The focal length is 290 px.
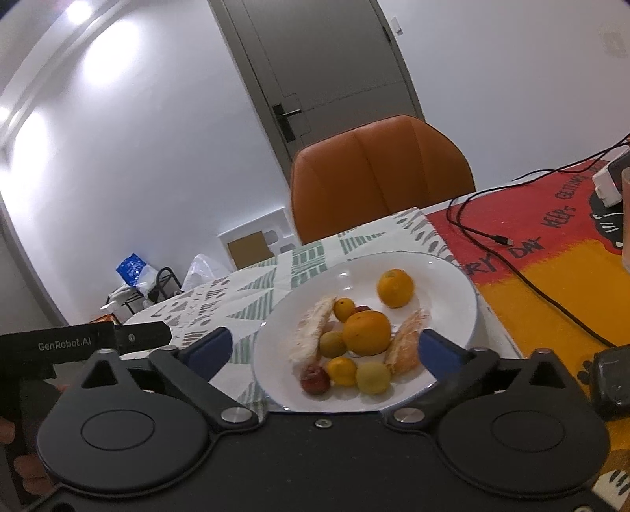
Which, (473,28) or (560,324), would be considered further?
(473,28)

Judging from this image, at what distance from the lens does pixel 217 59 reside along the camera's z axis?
1323mm

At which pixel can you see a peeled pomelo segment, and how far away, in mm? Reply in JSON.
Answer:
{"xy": [313, 332], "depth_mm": 267}

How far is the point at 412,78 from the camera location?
1375 mm

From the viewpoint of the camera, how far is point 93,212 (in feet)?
5.45

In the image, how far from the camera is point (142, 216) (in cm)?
170.8

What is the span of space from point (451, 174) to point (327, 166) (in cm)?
31.9

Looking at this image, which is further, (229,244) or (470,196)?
(229,244)

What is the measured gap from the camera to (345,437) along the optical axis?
0.166ft

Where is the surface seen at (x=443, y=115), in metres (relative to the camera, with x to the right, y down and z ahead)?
(0.594, -0.716, 1.244)

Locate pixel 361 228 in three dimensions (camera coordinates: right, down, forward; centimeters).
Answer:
(6.6, -5.6, 51.4)

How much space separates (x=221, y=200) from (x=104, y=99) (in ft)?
3.87

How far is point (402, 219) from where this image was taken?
47.7 centimetres

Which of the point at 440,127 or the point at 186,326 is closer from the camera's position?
the point at 186,326

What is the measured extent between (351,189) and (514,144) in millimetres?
631

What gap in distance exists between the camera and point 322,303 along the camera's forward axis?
29.5 cm

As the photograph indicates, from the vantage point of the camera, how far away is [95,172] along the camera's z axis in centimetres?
154.2

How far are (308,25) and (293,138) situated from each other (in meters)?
0.70

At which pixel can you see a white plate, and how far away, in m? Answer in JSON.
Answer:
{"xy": [445, 275], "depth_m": 0.260}
